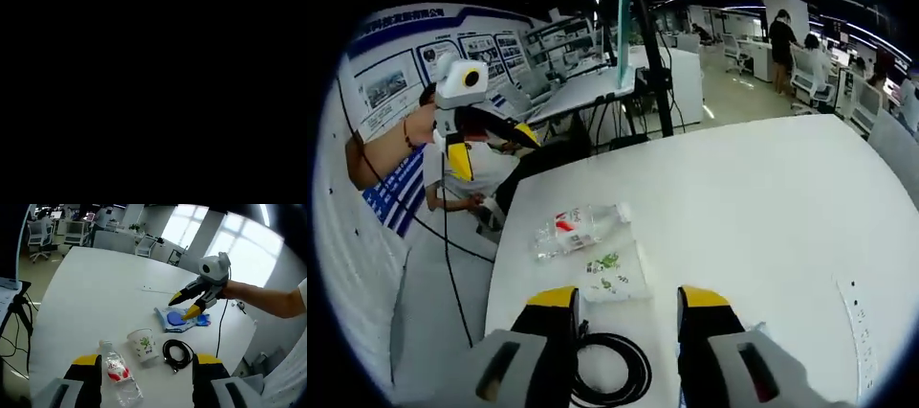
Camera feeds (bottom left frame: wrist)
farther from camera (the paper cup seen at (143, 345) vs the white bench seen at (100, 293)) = white bench
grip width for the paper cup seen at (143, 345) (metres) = 0.056
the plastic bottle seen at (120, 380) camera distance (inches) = 7.3
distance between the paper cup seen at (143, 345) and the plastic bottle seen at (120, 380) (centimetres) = 10.9
